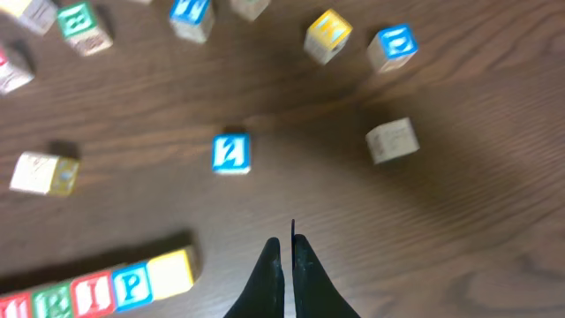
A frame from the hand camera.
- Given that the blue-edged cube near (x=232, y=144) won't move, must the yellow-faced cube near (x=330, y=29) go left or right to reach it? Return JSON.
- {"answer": "left"}
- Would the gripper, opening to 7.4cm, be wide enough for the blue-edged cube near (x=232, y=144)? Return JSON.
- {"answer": true}
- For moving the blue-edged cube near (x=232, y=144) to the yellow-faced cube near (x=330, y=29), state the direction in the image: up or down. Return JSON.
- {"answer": "up"}
